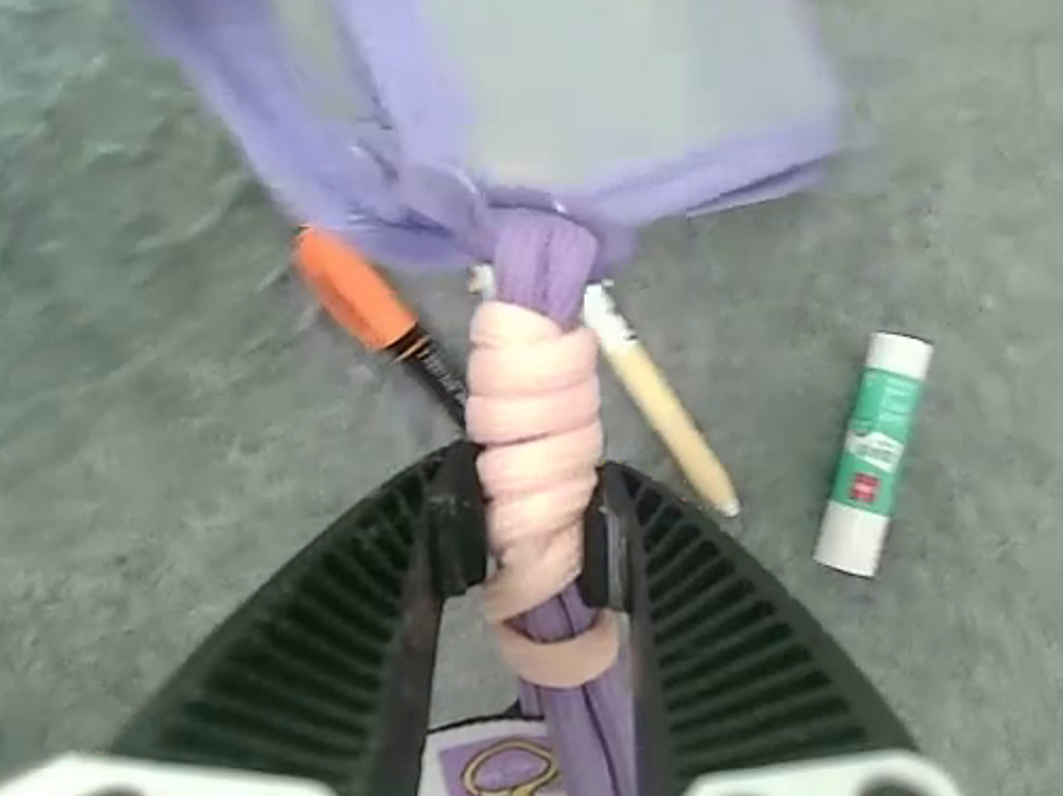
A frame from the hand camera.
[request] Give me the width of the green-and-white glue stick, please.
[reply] 1.9 centimetres
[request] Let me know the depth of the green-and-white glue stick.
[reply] 32.2 centimetres
